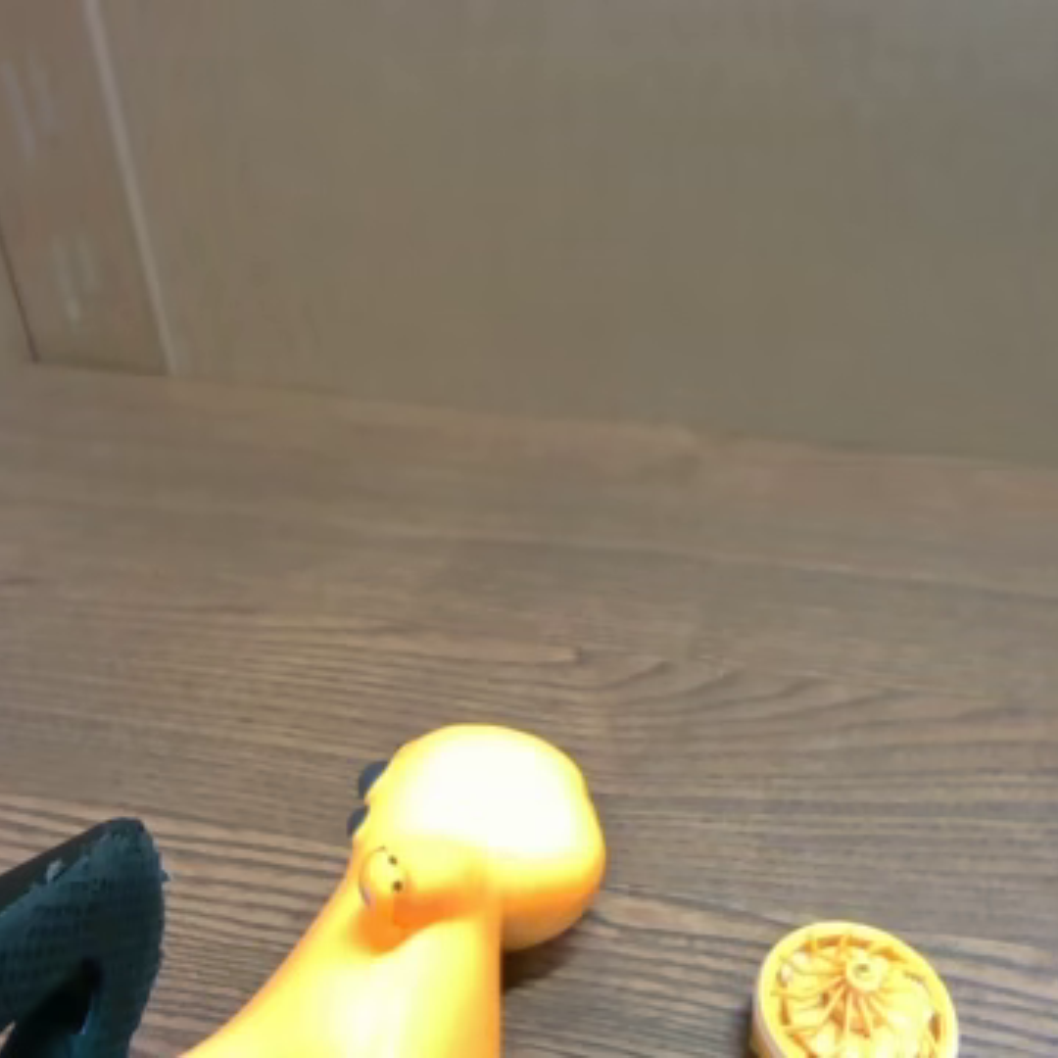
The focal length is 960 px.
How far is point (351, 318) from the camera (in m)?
0.62
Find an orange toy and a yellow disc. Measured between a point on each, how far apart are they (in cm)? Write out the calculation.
Orange toy: at (474, 865), depth ≈ 23.1 cm
Yellow disc: at (847, 988), depth ≈ 24.8 cm
Difference across the image ≈ 10.2 cm
Depth difference = 24.8 - 23.1 = 1.7 cm
Total distance = √(difference across the image² + depth difference²) = √(10.2² + 1.7²) = 10.3 cm
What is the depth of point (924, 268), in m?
0.55
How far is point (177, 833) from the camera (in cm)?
31.5
